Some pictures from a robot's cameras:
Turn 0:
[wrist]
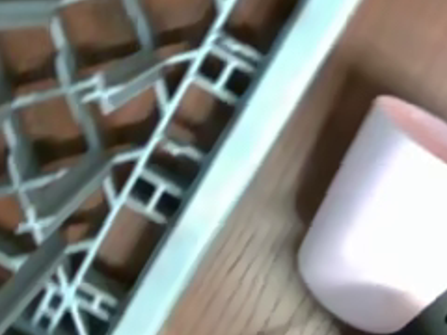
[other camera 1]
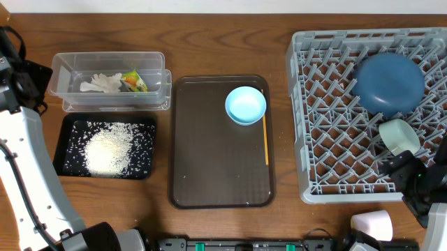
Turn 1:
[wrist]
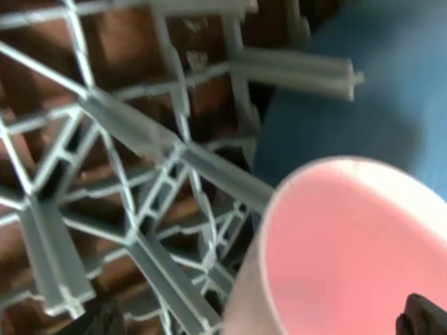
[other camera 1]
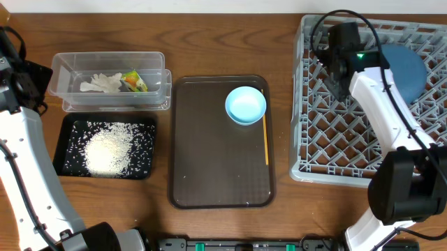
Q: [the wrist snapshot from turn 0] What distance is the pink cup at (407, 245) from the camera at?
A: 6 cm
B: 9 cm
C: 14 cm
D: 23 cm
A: D
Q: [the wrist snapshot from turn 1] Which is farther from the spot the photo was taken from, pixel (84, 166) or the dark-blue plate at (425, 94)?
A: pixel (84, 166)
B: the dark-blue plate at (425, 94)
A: A
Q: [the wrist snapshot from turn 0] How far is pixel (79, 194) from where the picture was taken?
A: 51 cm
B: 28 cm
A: B
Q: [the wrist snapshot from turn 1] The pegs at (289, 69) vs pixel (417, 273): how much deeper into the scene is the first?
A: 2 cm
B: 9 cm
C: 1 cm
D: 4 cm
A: D
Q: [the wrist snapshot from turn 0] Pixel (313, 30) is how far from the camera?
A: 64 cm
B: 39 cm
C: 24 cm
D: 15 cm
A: C
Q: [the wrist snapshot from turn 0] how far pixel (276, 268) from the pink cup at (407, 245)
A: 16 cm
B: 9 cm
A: B
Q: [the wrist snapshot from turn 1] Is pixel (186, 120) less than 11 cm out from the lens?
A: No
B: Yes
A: A
